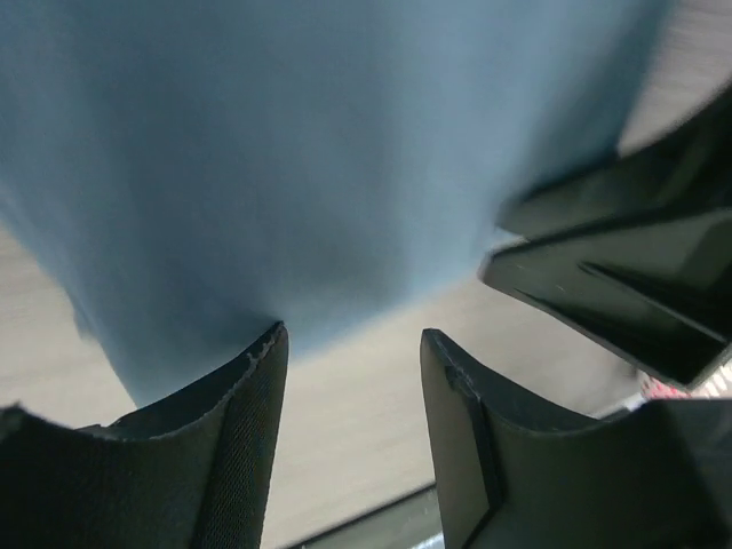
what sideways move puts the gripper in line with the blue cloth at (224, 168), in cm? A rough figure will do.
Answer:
Something like 4 centimetres left.
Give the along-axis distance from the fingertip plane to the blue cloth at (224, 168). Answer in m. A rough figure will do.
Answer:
It's 0.03 metres.
